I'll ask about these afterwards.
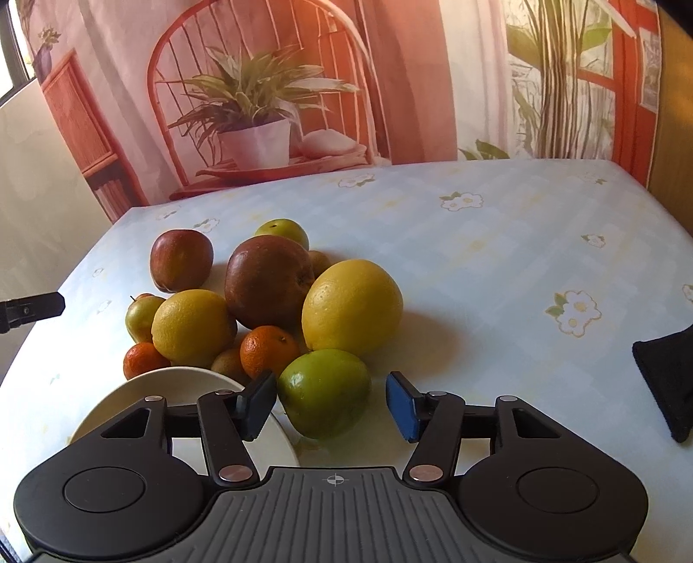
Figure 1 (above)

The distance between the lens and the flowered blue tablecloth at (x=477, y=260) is 0.236 m.
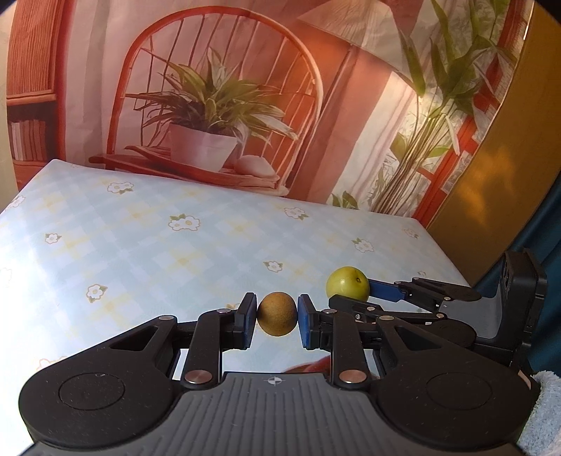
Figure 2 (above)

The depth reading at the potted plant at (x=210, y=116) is 0.455 m.
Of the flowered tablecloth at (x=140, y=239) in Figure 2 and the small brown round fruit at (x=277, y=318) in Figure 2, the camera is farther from the flowered tablecloth.
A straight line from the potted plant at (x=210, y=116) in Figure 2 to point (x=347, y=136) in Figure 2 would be 0.293 m long.
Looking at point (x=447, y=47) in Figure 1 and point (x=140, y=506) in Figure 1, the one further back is point (x=447, y=47) in Figure 1.
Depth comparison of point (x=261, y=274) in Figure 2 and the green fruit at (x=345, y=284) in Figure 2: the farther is point (x=261, y=274) in Figure 2.
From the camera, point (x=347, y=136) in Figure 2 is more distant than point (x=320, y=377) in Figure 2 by 0.474 m.
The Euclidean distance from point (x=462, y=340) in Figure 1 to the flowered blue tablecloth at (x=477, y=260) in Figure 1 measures 0.078 m.
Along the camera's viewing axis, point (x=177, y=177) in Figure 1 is 0.588 m out.
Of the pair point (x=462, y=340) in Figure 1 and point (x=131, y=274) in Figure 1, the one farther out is point (x=131, y=274) in Figure 1.
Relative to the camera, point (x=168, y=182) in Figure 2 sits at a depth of 0.421 m.
